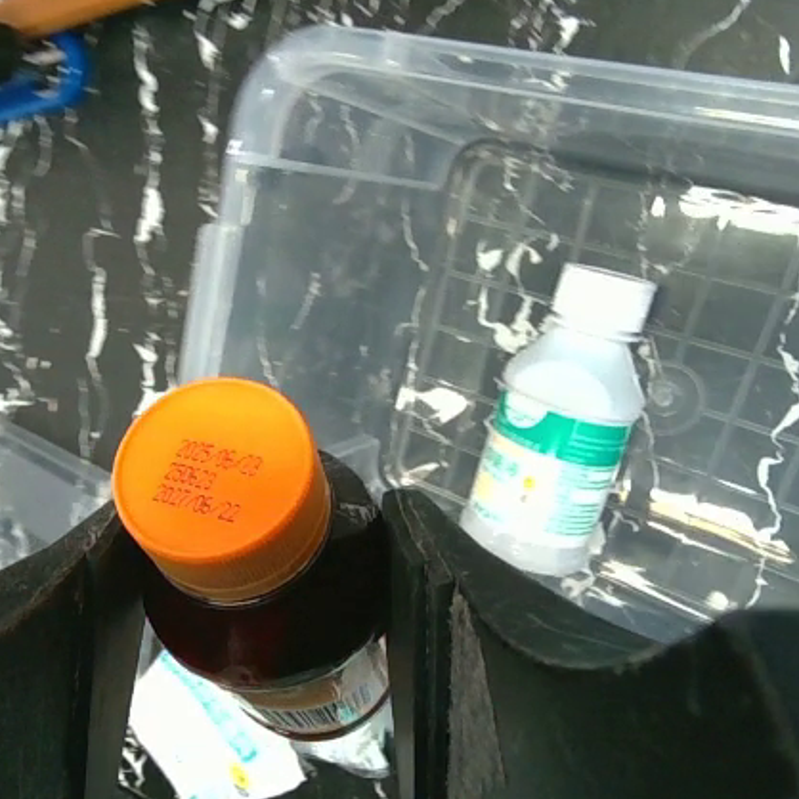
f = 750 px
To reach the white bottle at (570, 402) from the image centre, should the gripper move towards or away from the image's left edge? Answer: away from
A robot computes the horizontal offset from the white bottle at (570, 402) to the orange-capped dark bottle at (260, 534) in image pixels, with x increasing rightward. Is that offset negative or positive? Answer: negative
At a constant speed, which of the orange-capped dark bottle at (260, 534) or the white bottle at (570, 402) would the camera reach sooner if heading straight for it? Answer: the orange-capped dark bottle
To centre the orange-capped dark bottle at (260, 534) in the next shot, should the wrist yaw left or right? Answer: left
